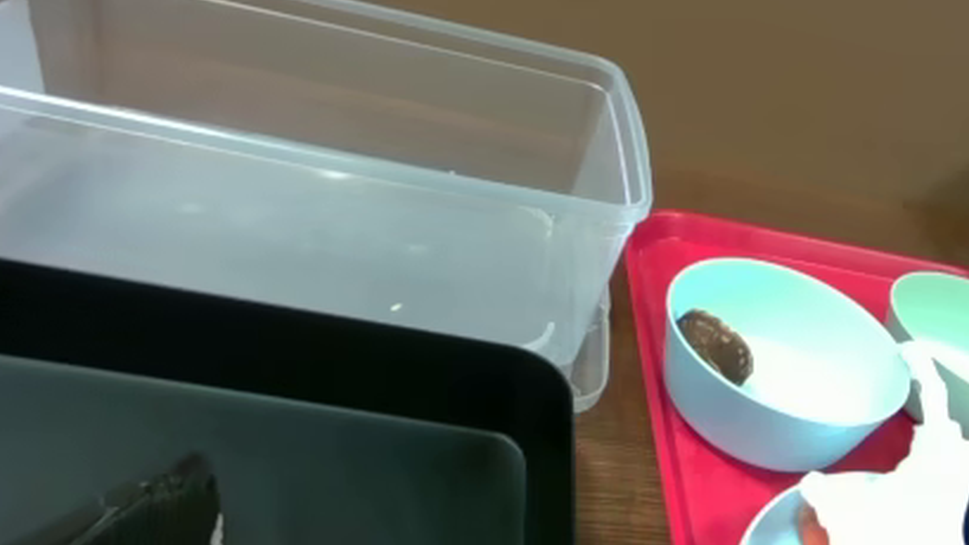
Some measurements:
Which way to the small blue bowl at x=828, y=385 from the tool tip, left or right? Right
Give me the depth of the small blue bowl at x=828, y=385. Round it. 40 cm
